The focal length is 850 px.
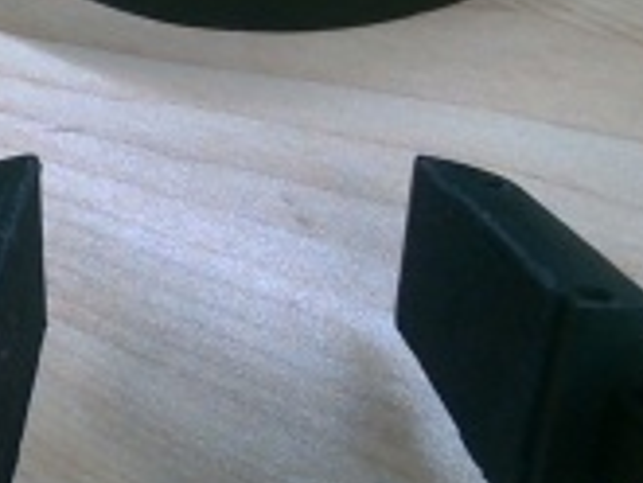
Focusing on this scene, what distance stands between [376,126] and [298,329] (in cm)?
3.8

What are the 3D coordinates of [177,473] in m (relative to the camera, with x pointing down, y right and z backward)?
(0.031, -0.019, -0.113)

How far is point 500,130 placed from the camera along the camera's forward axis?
14.3cm

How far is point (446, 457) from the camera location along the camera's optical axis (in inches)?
4.64

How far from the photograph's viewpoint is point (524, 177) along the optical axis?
0.456 ft

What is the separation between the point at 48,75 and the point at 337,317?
0.07m

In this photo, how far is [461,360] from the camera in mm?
94

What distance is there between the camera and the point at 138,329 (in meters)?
0.12

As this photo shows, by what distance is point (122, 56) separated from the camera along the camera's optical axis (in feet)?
0.47

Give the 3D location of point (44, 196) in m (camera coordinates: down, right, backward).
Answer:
(-0.007, -0.044, -0.130)

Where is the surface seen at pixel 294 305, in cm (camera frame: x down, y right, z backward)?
(0.9, -0.4, -12.6)

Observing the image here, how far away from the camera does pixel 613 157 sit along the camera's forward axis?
5.60 inches

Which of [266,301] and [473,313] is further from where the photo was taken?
[266,301]

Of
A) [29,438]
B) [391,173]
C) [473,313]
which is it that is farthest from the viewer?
[391,173]

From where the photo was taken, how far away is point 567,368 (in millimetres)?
78

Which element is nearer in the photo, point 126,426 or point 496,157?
point 126,426

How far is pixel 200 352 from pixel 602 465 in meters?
0.06

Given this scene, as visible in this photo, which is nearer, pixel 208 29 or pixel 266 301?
pixel 266 301

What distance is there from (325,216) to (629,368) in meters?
0.06

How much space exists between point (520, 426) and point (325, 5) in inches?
3.31

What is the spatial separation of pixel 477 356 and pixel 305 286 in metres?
0.04

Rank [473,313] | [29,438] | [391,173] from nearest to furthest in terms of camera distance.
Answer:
1. [473,313]
2. [29,438]
3. [391,173]

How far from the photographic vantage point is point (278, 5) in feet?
0.47
